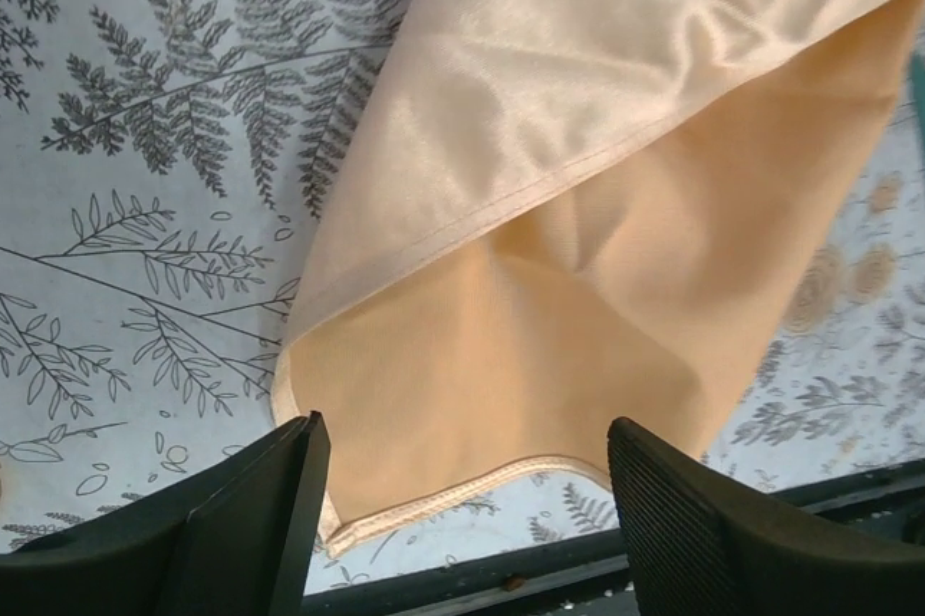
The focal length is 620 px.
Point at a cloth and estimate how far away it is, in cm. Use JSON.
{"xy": [573, 231], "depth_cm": 18.3}
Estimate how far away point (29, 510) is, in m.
0.169
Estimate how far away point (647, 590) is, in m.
0.116
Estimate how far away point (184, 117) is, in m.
0.152
